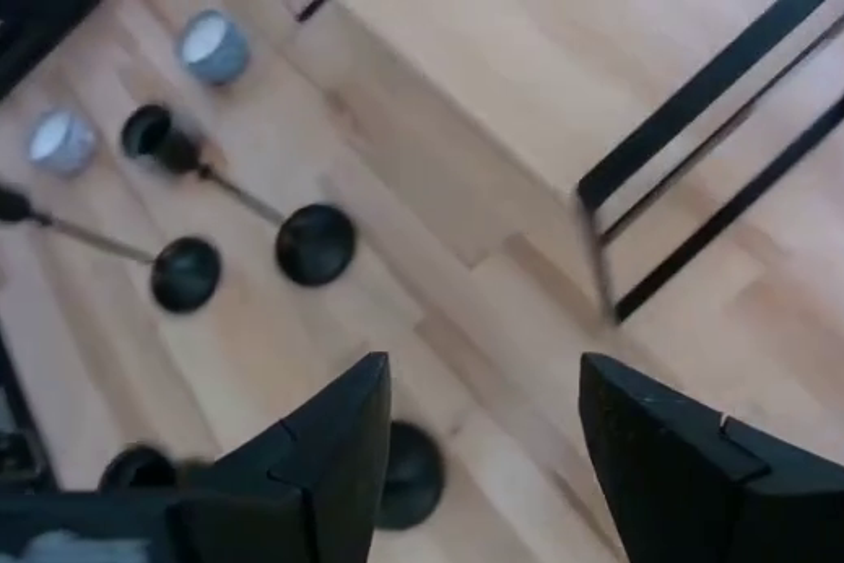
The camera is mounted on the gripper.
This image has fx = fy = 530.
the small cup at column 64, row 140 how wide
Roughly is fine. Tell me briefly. I'd say 0.06 m.
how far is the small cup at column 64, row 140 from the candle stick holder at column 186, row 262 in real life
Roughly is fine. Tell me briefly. Just about 0.21 m.
